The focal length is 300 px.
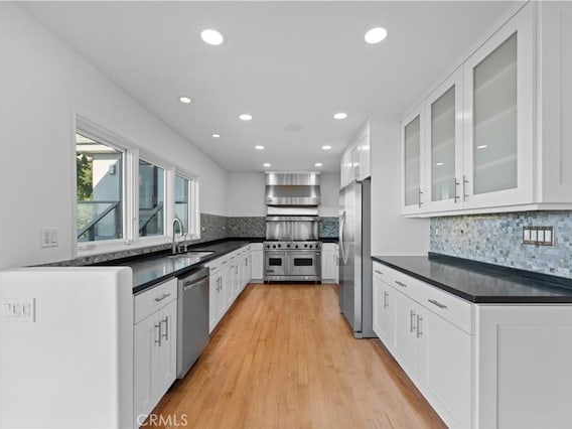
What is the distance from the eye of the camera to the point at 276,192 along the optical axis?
6729mm

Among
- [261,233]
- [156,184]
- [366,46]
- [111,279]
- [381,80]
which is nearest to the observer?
[111,279]

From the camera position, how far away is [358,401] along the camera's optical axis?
2122mm

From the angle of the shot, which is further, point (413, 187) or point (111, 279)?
point (413, 187)

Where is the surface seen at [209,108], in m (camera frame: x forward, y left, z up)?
(3.07, 0.77, 1.08)

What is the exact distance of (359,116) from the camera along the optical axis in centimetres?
330

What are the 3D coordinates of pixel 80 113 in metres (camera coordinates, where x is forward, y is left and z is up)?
(2.14, 1.44, 0.71)

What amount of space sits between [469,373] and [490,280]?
25.3 inches

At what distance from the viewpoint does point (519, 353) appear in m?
1.43

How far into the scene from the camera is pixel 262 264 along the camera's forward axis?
6293 millimetres

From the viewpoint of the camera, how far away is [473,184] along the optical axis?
6.56 ft

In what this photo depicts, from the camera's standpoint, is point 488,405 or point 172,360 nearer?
point 488,405

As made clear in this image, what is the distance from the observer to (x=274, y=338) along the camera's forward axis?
3.27 meters

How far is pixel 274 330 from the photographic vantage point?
3.52 metres

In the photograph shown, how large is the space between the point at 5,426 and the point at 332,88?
9.72ft

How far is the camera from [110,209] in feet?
9.28

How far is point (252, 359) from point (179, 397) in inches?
29.7

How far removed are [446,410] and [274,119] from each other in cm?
297

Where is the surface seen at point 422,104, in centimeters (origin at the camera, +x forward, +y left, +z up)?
(279, -128, 103)

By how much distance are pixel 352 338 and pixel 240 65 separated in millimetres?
2872

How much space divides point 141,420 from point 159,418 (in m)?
0.22

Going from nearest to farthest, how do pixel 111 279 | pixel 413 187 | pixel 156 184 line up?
pixel 111 279, pixel 413 187, pixel 156 184
